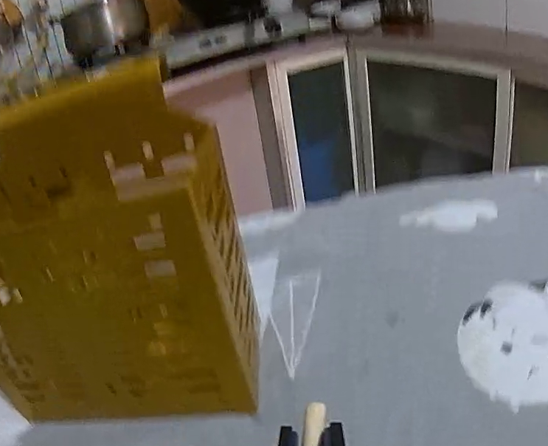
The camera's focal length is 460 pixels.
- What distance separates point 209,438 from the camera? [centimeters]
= 20.8
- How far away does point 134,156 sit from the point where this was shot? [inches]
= 9.2
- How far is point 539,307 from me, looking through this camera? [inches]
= 9.6
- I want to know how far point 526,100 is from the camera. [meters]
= 1.031
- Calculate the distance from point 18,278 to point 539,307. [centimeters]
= 28.7
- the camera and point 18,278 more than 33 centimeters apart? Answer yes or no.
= no
